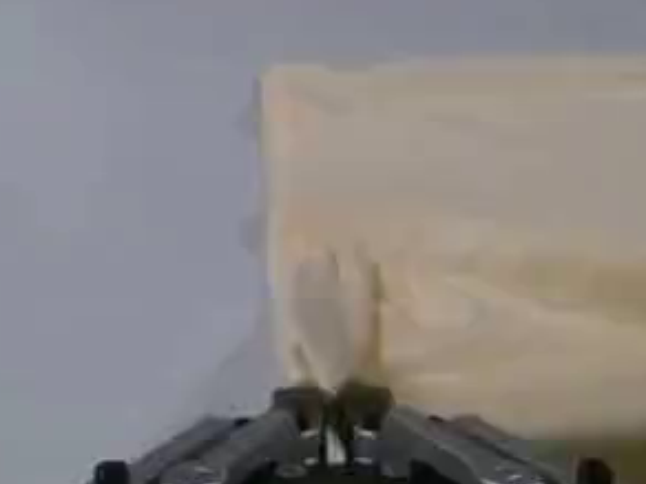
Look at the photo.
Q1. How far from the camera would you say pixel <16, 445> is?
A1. 0.252 metres

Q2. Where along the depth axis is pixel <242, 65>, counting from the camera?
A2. 0.475 metres

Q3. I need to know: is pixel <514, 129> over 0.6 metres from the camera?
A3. no

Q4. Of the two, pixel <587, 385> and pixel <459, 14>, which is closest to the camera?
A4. pixel <587, 385>

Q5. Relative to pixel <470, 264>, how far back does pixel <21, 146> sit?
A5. 0.106 metres

